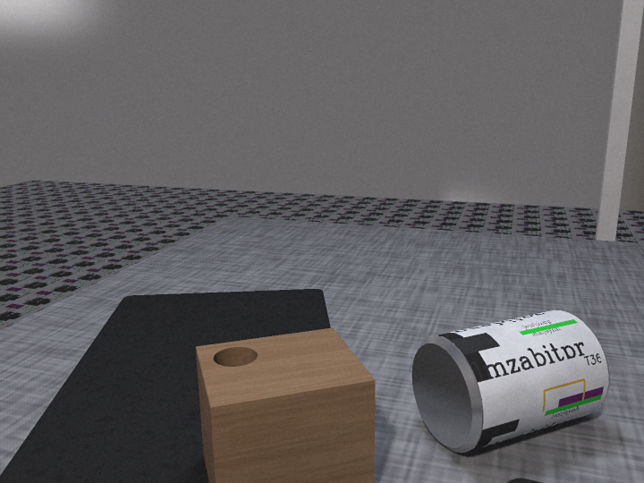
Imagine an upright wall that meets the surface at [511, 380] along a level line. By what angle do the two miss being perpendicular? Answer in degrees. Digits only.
59

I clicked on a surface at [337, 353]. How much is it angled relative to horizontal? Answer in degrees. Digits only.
0

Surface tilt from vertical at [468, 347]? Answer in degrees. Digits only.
73

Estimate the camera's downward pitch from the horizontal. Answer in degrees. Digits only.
15

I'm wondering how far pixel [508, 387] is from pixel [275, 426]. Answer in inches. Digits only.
5.7

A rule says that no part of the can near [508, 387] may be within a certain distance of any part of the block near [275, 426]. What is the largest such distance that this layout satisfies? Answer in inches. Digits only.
2.2

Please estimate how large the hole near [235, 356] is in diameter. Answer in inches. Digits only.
1.0

